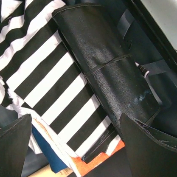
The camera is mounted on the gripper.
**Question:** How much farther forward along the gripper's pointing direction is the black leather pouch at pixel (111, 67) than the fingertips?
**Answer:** 12.4cm

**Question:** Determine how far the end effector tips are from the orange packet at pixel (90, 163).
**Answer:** 15.7cm

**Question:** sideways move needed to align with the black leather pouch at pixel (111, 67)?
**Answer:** Right 5.4cm

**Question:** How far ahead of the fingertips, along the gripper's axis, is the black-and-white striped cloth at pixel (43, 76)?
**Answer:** 10.7cm

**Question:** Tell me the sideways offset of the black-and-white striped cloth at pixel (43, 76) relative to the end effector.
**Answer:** Left 5.2cm

